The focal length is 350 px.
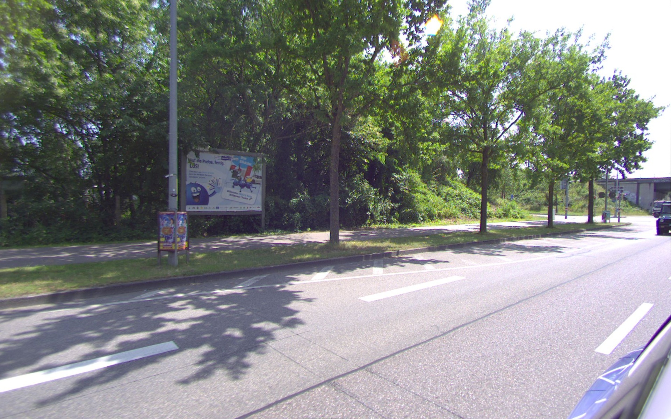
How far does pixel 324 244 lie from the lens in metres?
11.0

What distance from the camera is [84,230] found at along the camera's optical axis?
12.5m

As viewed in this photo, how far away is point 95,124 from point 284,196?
952cm

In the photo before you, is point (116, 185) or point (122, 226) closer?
point (122, 226)

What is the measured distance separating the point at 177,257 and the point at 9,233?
7.83 metres

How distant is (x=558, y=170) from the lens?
20.6 metres

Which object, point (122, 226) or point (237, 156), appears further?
point (237, 156)

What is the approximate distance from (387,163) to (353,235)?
9.25 meters

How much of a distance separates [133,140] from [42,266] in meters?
6.39

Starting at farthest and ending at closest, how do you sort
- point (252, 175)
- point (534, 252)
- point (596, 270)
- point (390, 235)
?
point (252, 175)
point (390, 235)
point (534, 252)
point (596, 270)

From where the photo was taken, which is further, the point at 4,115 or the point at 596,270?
the point at 4,115

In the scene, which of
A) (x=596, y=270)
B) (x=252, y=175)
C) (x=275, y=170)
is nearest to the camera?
(x=596, y=270)

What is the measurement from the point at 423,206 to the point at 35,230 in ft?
65.7

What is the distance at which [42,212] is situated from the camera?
1222 cm

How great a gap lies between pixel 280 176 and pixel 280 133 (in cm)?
384

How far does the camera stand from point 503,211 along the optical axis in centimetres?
3213

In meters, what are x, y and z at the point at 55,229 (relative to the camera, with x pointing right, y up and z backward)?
(-9.27, -0.78, -11.68)

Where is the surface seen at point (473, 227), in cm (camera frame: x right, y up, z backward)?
(867, -131, -2110)

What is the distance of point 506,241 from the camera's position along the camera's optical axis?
15174mm

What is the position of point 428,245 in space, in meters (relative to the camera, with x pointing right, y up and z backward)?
(3.37, -1.34, -11.95)

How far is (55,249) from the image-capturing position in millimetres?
9430

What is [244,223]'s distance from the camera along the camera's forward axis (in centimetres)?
1713

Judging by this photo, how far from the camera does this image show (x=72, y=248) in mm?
9717
